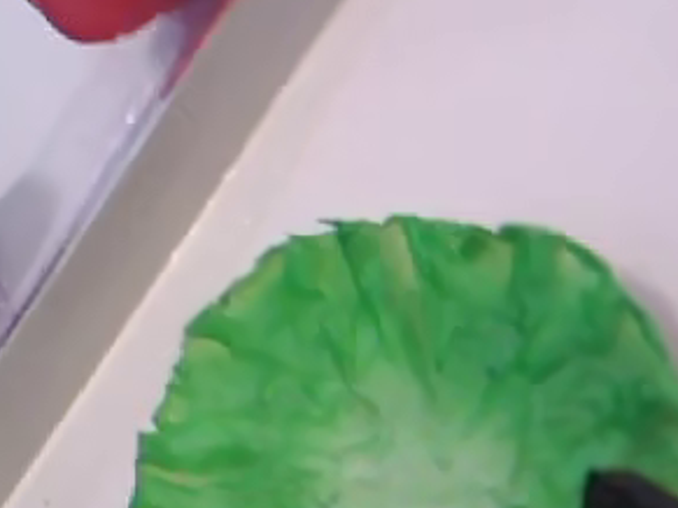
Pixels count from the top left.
Prompt: I'm wondering how far the surface at (676, 408) is from the surface at (634, 57). Reply in plain English.
Response: About 0.084 metres.

Prompt: what is distance between the surface at (301, 227) and the surface at (227, 33)
Reply in plain English.
Response: They're about 0.050 metres apart.

Prompt: Is the surface at (301, 227) more remote from the camera than the surface at (411, 308)? Yes or no?
Response: yes

Prompt: Could you figure out which of the surface at (676, 408) and the surface at (157, 434) is farther away? Reply in plain English.
Response: The surface at (157, 434), it's more distant.

